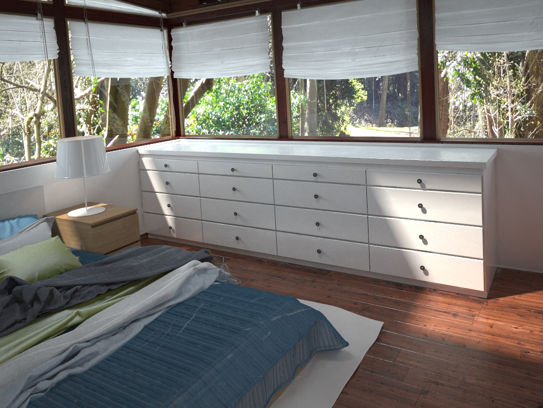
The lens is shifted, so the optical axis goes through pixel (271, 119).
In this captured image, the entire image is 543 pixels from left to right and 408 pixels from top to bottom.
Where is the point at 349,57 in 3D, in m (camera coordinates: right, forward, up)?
(0.66, 3.89, 0.52)

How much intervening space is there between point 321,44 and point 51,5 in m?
2.31

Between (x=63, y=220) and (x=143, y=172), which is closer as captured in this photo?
(x=63, y=220)

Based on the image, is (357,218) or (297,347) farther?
(357,218)

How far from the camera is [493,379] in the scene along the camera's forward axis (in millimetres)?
2164

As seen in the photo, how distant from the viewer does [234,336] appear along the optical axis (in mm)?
2105

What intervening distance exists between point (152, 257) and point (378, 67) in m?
2.25

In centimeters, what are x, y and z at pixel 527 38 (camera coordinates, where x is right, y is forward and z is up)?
(176, 318, 56)

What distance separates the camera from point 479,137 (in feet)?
11.5

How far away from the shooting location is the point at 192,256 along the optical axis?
9.14ft

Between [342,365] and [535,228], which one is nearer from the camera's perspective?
[342,365]

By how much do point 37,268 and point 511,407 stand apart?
2.56 meters

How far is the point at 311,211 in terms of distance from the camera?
3.52m

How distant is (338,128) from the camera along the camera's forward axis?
162 inches

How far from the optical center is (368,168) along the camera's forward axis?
128 inches

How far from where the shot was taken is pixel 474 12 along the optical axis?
11.0ft

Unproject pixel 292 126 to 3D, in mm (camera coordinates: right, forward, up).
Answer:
(198, 4370, -64)

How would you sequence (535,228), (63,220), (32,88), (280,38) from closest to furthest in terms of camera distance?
(535,228), (63,220), (32,88), (280,38)

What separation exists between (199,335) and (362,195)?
62.3 inches

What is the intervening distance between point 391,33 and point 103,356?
2.95 metres

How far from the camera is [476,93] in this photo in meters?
3.49

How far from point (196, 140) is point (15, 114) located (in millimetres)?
1750

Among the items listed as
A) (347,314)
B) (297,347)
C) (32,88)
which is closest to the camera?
(297,347)
